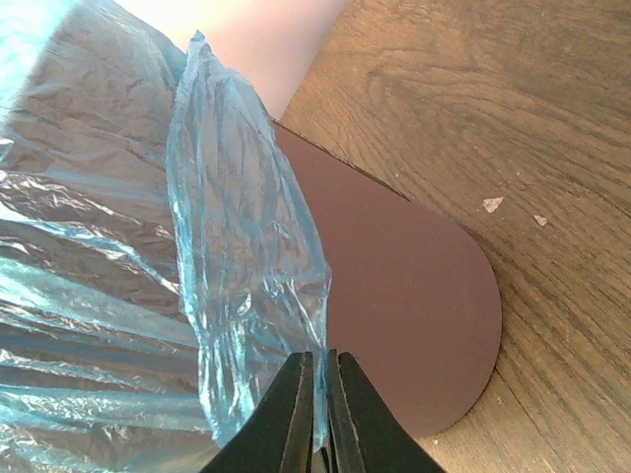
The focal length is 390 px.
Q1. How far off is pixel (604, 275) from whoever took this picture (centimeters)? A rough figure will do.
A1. 23cm

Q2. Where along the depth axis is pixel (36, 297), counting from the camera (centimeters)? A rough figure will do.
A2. 11cm

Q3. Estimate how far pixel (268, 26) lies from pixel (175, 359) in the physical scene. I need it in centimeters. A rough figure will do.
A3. 69cm

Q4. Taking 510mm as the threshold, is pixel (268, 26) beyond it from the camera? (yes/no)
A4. Yes

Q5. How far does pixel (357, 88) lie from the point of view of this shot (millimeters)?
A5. 526mm

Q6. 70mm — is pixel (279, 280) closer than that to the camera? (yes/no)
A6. No

